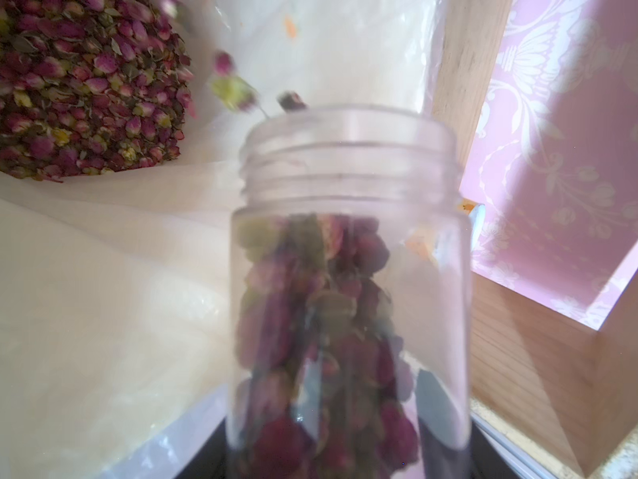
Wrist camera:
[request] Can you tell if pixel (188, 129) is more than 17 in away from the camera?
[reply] No.
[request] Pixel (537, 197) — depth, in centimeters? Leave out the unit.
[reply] 33
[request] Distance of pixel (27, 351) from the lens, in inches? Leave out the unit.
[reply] 4
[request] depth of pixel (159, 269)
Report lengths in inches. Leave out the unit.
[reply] 5
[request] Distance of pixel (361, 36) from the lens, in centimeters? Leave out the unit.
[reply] 13
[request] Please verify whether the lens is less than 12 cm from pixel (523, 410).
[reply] No.
